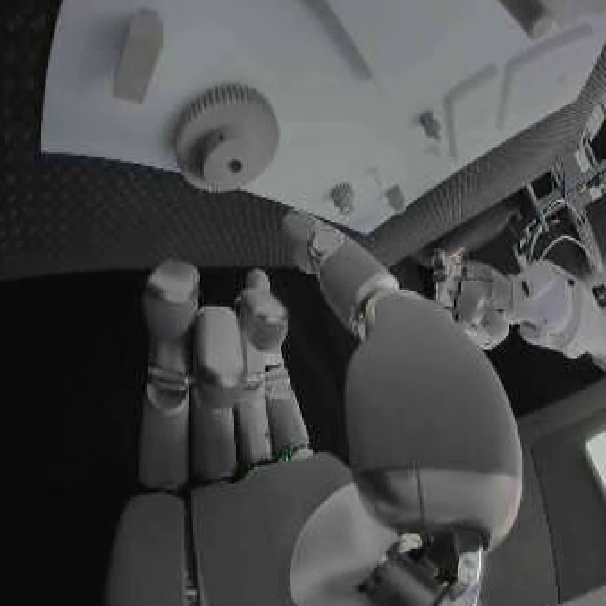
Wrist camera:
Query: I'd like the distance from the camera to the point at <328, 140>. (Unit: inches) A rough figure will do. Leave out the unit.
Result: 7
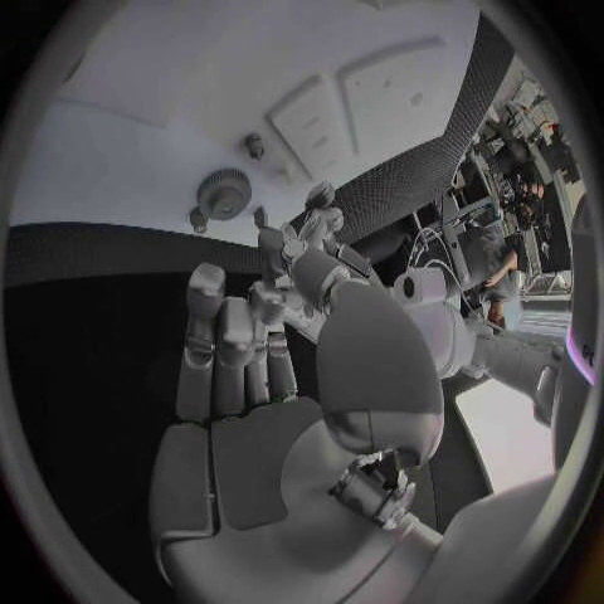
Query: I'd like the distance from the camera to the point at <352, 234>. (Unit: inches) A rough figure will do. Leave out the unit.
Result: 21
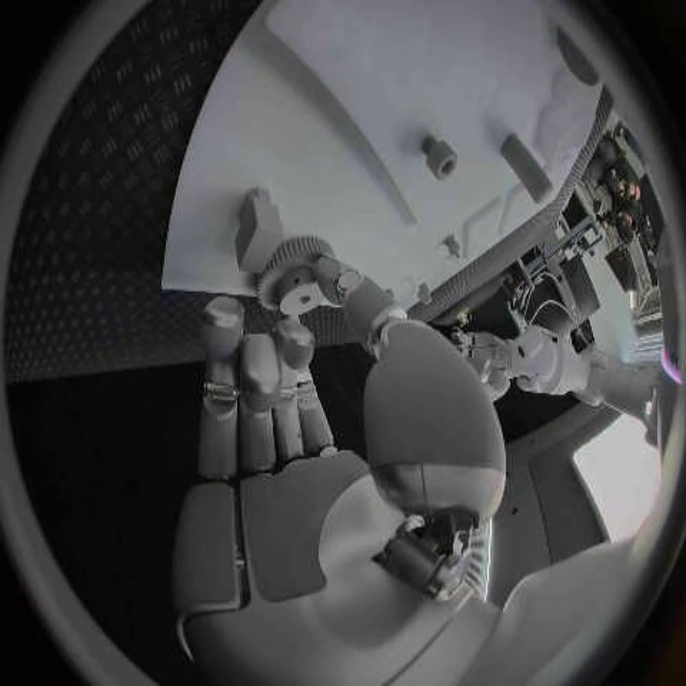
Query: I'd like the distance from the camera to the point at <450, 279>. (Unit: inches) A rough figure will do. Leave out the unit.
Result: 13
